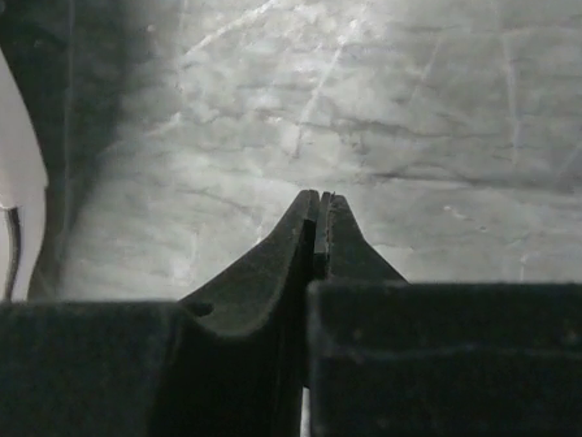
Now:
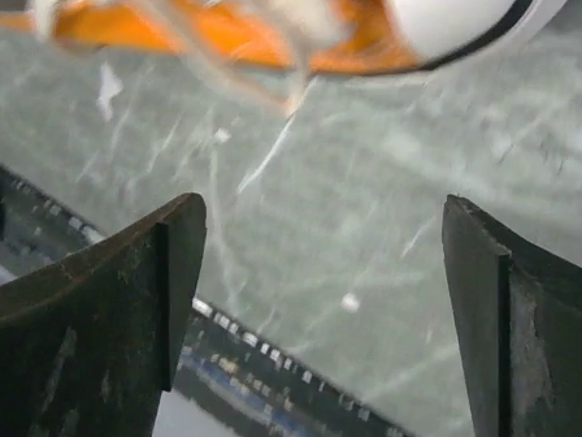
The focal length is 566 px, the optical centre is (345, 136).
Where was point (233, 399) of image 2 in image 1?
out of view
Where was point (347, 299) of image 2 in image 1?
hidden
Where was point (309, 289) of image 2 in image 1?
hidden
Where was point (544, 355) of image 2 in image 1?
on the gripper
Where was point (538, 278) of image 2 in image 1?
on the gripper
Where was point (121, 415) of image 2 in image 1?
on the gripper
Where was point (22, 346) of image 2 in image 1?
on the gripper
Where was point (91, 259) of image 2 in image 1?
on the gripper
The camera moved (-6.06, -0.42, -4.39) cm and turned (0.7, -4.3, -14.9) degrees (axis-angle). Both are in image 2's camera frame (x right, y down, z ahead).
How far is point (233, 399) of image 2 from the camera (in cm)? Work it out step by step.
Same point in image 1: out of view, so can't triangulate
Depth ≈ 39.4 cm
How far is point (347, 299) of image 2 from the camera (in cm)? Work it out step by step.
Same point in image 1: hidden, so can't triangulate
Depth ≈ 28.9 cm
